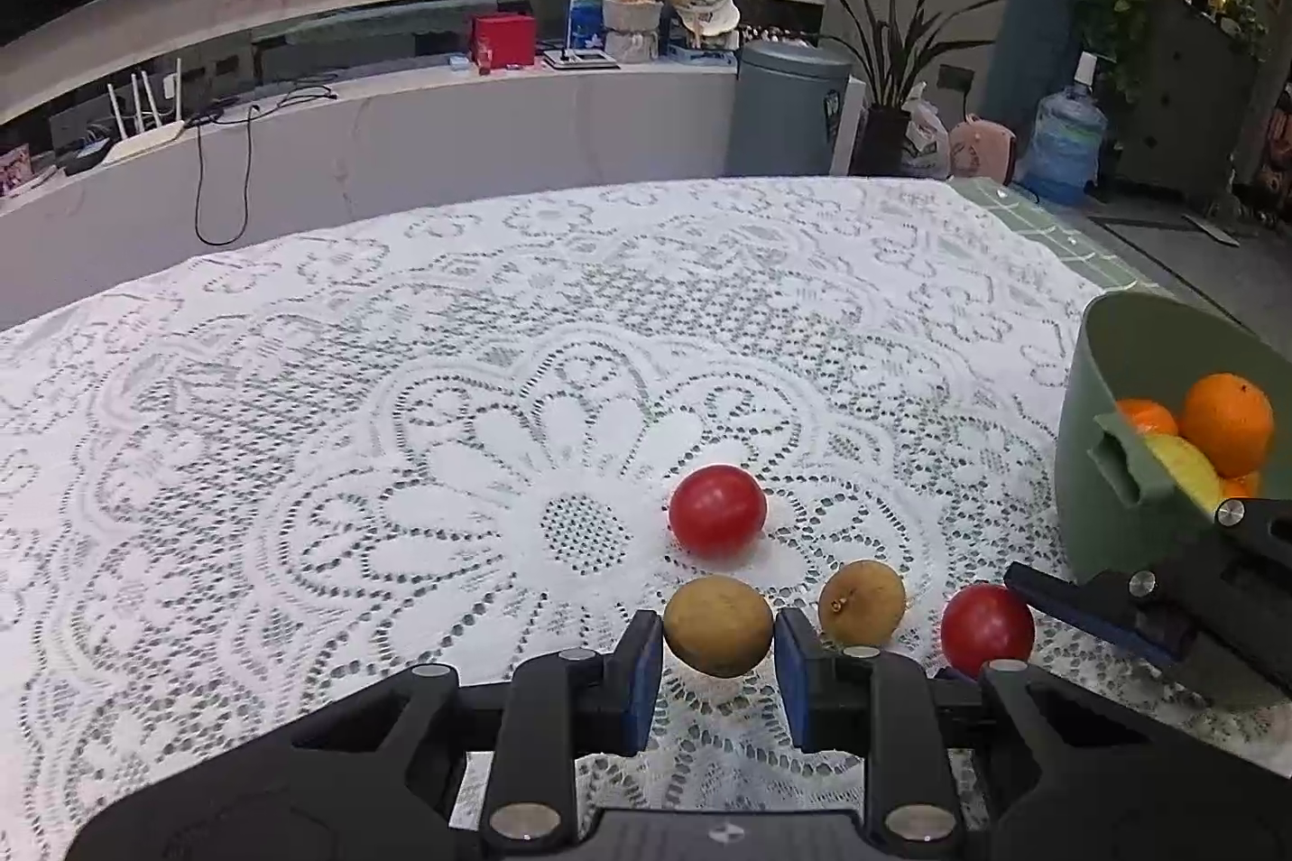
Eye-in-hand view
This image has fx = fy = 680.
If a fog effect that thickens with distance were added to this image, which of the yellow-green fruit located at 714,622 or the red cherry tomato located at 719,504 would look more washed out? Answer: the red cherry tomato
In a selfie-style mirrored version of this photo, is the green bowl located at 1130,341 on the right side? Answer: no
